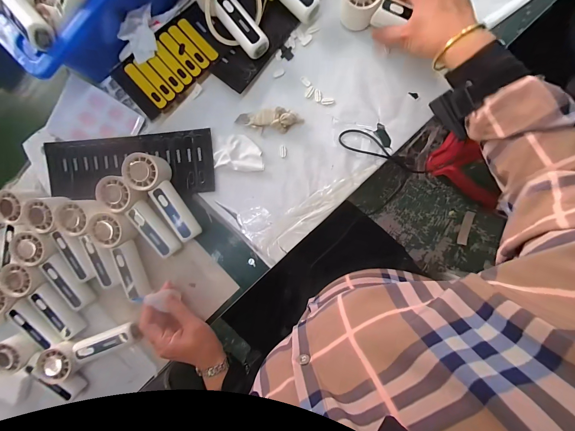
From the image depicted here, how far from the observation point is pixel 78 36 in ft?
1.267

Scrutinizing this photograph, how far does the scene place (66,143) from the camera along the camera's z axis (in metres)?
0.476

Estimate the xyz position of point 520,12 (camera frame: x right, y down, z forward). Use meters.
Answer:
(0.346, -0.301, 0.391)

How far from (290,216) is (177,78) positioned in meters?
0.297

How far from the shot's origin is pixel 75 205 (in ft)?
1.418

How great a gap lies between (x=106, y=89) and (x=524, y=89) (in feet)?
2.019

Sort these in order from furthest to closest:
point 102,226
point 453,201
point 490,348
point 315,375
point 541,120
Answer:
point 453,201 → point 102,226 → point 541,120 → point 315,375 → point 490,348

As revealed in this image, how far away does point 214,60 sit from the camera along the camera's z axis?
1.441ft

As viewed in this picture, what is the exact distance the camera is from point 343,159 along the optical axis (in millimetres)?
426

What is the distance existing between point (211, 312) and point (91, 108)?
0.422 meters

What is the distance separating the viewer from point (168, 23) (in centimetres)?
44.8

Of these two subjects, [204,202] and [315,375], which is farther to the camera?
[204,202]

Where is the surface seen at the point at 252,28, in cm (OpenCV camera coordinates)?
(-5.2, -28.1, 39.6)

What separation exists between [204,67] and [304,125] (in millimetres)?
195

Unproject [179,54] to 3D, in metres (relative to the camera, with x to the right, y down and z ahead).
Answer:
(-0.180, -0.269, 0.440)

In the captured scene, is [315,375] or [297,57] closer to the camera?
[315,375]

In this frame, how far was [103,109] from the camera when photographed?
0.471 m

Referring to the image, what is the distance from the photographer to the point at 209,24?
16.19 inches

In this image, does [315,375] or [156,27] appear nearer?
[315,375]

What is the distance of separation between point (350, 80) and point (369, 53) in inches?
2.01

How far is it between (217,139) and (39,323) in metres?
0.454

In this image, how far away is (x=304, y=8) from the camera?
1.308 ft

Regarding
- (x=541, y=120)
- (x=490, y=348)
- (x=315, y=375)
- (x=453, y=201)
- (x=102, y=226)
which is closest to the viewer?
(x=490, y=348)
